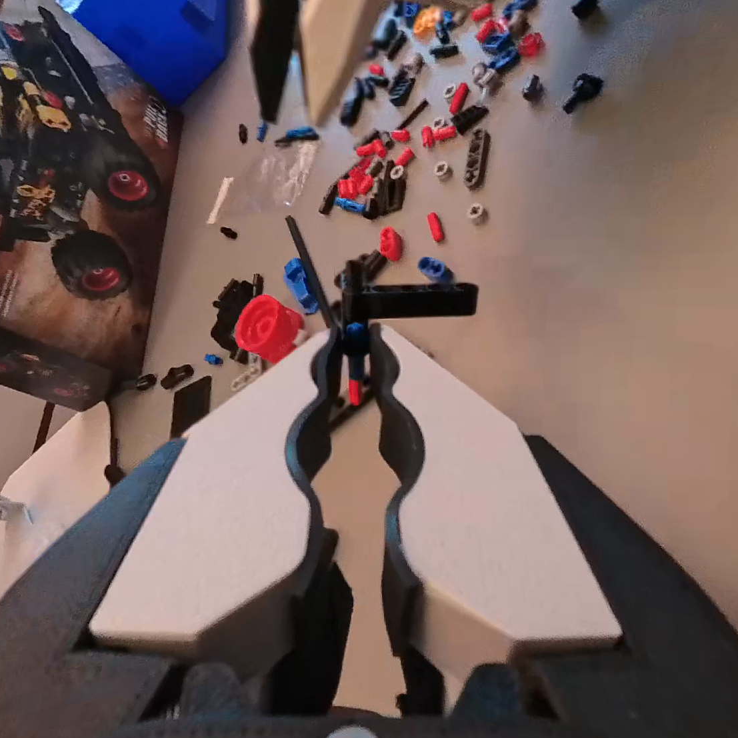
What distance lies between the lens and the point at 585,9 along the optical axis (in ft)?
0.768

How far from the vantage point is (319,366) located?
11.5cm

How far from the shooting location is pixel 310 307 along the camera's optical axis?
28.1 centimetres

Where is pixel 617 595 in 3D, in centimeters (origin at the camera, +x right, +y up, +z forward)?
(3.1, -2.9, 6.8)

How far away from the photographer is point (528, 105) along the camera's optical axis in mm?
242

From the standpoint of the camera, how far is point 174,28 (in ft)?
1.425

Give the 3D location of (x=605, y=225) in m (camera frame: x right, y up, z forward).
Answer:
(0.085, 0.052, 0.199)

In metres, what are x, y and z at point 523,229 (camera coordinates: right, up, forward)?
(0.062, 0.056, 0.220)

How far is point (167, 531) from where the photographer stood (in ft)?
0.247

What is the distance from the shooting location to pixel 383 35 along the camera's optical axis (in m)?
0.322

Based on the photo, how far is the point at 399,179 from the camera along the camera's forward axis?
0.268 metres

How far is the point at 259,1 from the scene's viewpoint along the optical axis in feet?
0.535
